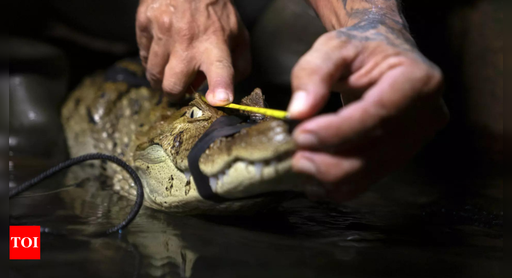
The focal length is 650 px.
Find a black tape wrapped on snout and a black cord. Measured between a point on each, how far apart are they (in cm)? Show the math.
Black tape wrapped on snout: pixel (203, 144), depth ≈ 48.5 cm
Black cord: pixel (80, 160), depth ≈ 53.6 cm
Offset in the image plane ≈ 10.6 cm
Depth offset = 53.6 - 48.5 = 5.1 cm
Distance = √(offset in the image plane² + depth offset²) = √(10.6² + 5.1²) = 11.8 cm
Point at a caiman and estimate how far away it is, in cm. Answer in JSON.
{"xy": [172, 140], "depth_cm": 56.3}
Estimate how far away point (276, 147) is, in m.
0.414
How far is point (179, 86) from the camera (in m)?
0.613
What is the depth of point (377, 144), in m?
0.393
